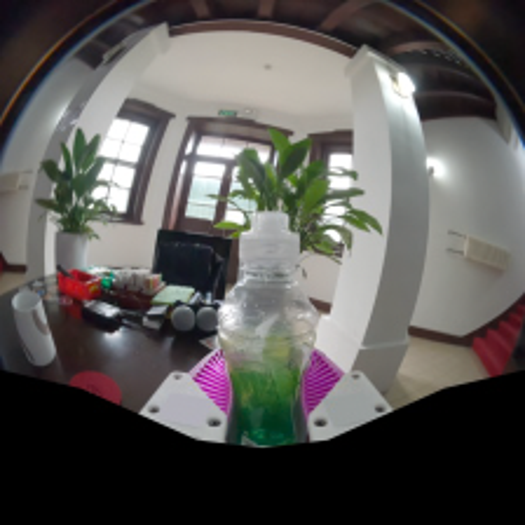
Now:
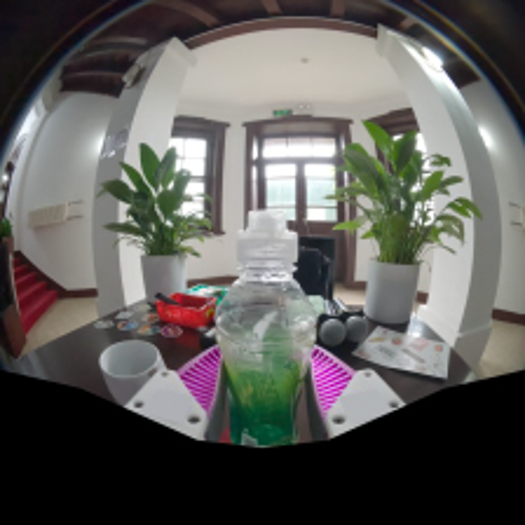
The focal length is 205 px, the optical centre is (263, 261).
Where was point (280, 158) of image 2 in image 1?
[212, 157]
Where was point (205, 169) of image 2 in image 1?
[139, 157]
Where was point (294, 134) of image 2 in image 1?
[232, 136]
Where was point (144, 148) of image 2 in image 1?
[78, 132]
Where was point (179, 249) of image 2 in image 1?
[81, 229]
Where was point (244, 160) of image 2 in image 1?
[178, 153]
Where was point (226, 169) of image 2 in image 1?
[158, 159]
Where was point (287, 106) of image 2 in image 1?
[233, 108]
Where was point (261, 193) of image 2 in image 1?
[185, 188]
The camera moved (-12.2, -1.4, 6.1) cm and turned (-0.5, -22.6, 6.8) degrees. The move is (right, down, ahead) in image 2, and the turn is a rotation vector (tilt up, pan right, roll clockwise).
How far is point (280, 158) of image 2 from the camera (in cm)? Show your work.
Match in image 1: (212, 157)
Lens distortion: too large to triangulate
Depth by eye ≈ 348.2 cm
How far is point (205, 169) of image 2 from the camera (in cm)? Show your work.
Match in image 1: (139, 157)
Lens distortion: too large to triangulate
Depth by eye ≈ 340.0 cm
